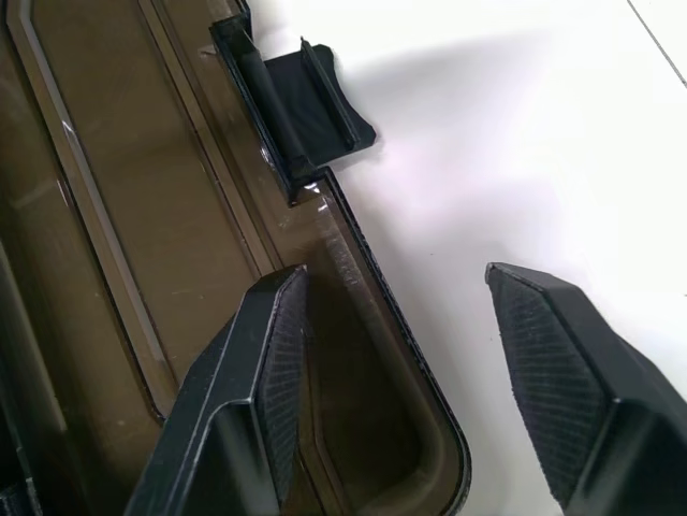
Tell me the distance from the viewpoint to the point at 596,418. 61 millimeters
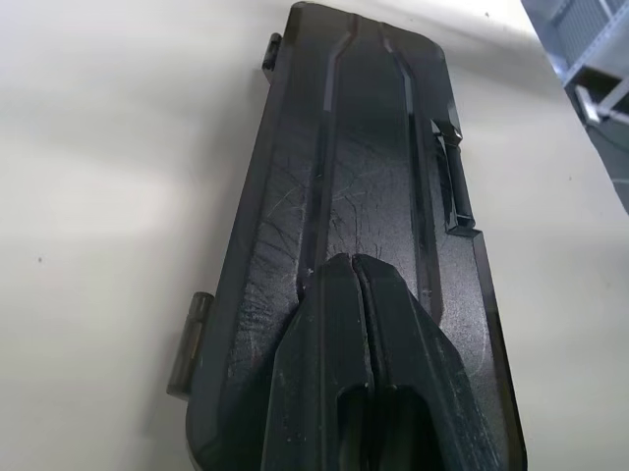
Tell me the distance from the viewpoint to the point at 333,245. 105 millimeters
